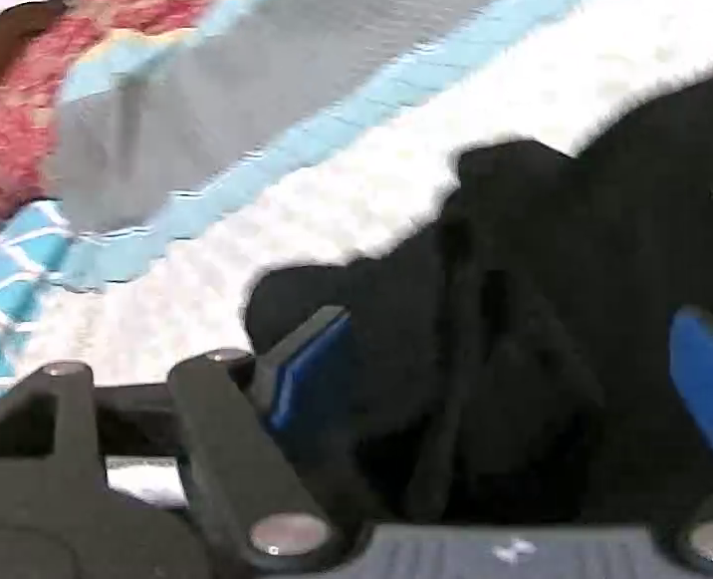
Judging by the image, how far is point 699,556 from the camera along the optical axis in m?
0.054

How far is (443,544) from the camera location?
0.061 metres

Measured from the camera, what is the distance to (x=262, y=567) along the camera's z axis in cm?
6.1

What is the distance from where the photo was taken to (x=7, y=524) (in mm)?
62

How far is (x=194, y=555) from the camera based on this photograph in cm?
6.0

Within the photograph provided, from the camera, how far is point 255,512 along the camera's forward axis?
0.067 metres

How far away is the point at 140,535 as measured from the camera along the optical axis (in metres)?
0.062

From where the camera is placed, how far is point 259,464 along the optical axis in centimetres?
7.5

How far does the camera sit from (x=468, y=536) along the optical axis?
6.2 cm
